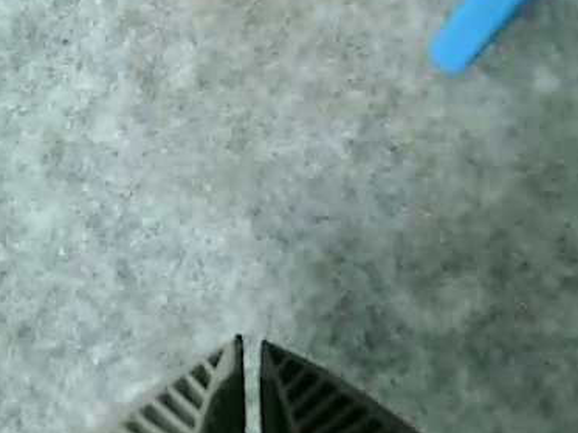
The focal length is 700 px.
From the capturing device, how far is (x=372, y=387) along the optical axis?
0.415 feet

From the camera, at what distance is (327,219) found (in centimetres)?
13.5

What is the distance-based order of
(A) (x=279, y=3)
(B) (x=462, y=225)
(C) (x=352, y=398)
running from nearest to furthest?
1. (C) (x=352, y=398)
2. (B) (x=462, y=225)
3. (A) (x=279, y=3)

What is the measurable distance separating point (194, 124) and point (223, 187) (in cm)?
1.6

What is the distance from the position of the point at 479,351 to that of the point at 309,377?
0.03 meters

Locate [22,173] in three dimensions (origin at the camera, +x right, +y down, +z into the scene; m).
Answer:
(-0.062, -0.010, 0.167)

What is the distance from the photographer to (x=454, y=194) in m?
0.13

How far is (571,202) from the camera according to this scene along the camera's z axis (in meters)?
0.12

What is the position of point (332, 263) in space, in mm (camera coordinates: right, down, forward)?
(8, 9, 133)

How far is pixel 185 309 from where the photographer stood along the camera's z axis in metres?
0.14

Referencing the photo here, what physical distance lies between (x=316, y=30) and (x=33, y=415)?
0.334ft

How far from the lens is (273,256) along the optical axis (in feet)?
0.45

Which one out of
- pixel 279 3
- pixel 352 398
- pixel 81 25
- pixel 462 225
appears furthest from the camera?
pixel 81 25

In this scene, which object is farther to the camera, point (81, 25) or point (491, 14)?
point (81, 25)

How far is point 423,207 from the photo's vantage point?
12.8 centimetres

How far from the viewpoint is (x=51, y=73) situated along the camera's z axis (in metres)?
0.17

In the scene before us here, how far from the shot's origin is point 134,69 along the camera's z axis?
159mm

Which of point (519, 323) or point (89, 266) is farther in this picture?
point (89, 266)

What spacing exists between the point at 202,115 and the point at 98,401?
64mm

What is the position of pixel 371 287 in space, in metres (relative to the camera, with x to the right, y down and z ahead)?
(0.015, 0.013, 0.129)

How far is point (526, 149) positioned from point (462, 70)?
0.02m

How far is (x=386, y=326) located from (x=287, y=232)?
2.7 centimetres

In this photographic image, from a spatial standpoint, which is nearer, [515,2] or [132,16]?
[515,2]
